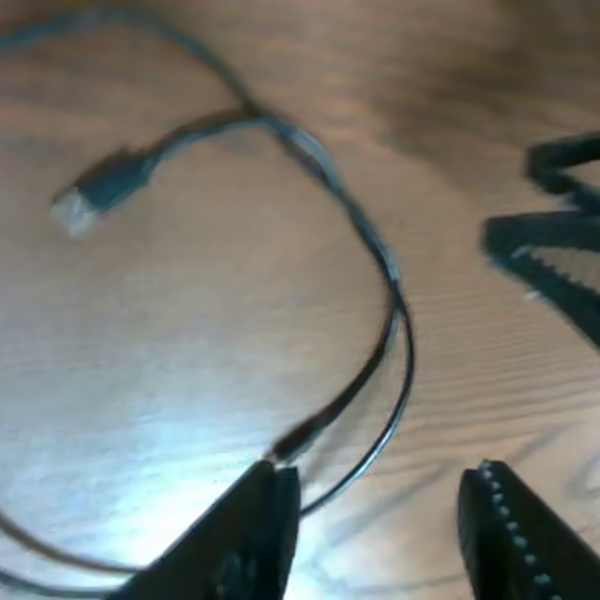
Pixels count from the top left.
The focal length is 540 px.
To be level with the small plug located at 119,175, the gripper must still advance 163 millimetres.
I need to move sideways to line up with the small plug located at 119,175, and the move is 114 millimetres left.
